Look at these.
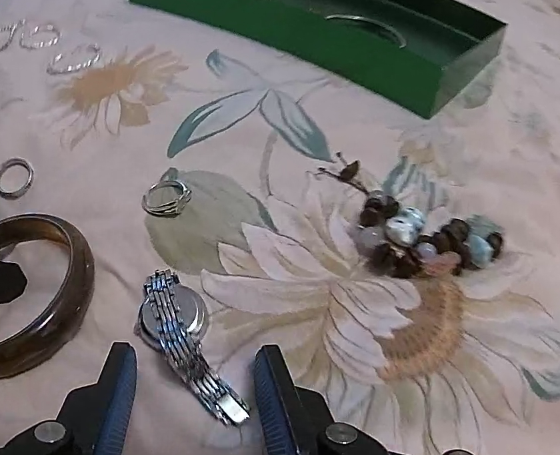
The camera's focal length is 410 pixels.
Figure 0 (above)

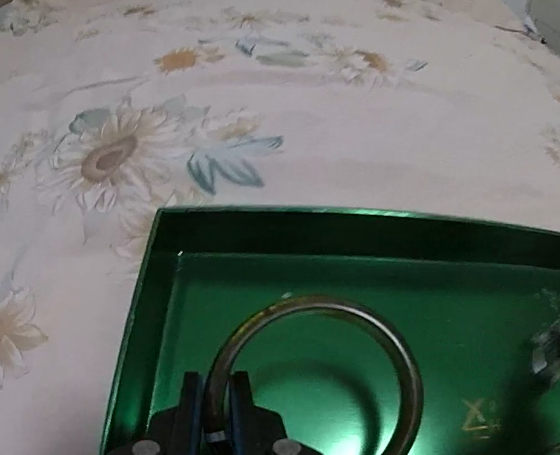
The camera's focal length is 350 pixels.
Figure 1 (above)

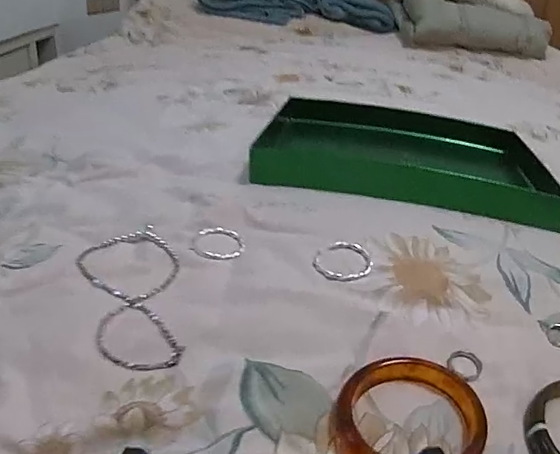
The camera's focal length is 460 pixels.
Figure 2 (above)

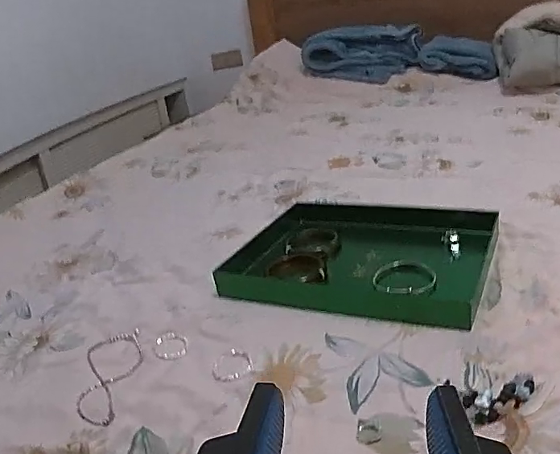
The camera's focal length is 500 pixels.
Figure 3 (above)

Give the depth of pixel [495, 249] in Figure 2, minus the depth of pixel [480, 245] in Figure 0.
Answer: 180 millimetres
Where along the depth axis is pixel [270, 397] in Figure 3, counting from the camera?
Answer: 111 millimetres
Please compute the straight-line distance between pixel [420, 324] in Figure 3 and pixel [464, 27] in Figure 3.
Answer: 1661 millimetres
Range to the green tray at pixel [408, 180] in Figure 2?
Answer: 384 millimetres
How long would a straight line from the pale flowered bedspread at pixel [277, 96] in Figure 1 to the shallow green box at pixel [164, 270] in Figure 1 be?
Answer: 198 millimetres
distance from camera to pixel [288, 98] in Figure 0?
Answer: 218 millimetres
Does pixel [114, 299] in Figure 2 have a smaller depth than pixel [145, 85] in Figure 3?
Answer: yes
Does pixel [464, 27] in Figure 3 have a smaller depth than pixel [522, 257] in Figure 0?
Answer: no
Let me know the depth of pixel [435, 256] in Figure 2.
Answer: 321 millimetres
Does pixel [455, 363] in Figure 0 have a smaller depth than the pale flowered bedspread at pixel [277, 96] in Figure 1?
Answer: yes
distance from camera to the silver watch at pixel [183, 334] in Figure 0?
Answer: 122 millimetres
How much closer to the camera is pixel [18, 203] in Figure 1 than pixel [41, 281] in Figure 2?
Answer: 92 millimetres
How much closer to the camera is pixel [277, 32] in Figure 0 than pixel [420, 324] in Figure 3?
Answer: 205 millimetres
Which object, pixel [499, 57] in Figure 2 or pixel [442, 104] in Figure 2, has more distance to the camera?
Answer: pixel [499, 57] in Figure 2
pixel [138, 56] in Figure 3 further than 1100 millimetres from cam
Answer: yes
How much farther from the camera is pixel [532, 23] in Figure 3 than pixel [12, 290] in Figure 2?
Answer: 1098 millimetres
